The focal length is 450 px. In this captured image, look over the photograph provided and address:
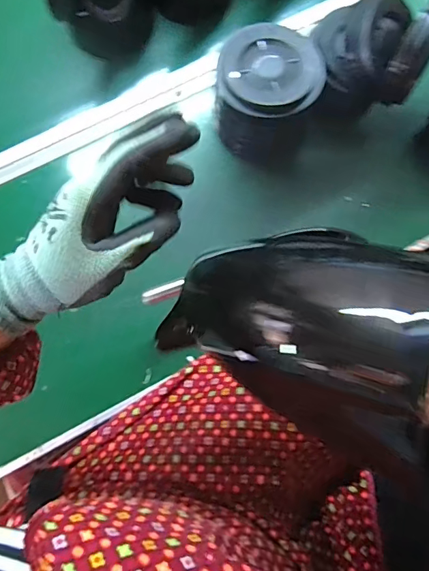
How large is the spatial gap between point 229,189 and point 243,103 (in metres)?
0.14

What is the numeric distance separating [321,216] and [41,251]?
418 millimetres

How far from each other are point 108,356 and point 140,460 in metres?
0.18

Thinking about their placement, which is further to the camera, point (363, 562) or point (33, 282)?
point (363, 562)

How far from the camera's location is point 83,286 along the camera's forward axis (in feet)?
0.95

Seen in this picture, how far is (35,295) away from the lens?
11.47 inches

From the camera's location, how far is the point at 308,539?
19.34 inches

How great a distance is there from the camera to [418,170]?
0.59m

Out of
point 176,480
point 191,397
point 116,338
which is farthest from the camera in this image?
point 116,338

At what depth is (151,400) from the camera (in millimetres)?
504

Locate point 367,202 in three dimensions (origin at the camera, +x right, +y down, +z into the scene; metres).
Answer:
(0.205, -0.115, 0.597)

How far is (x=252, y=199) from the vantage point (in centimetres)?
60.4

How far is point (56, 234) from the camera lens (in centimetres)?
28.1

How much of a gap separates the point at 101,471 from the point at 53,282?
0.26 m

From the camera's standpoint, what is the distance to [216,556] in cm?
28.8

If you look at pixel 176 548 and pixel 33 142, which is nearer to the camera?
pixel 176 548

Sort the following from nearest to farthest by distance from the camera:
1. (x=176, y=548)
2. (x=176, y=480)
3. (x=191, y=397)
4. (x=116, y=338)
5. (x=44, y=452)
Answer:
(x=176, y=548), (x=176, y=480), (x=191, y=397), (x=44, y=452), (x=116, y=338)

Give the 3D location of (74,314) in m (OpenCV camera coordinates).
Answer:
(-0.182, 0.034, 0.583)

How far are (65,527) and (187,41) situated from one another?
610 millimetres

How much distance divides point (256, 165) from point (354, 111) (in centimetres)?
15.2

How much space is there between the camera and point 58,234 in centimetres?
28.1

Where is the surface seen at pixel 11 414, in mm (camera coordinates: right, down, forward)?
(-251, 155, 576)

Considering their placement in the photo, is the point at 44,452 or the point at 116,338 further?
the point at 116,338
